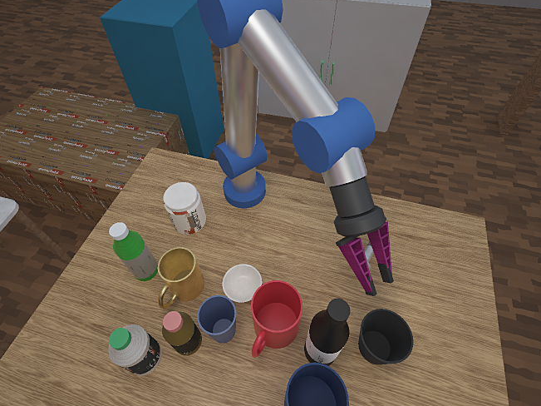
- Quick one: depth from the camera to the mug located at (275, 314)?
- 67.1 centimeters
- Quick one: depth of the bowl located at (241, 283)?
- 70.9 centimeters
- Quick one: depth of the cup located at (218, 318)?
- 65.8 centimeters
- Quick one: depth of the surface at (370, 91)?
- 182.2 centimeters
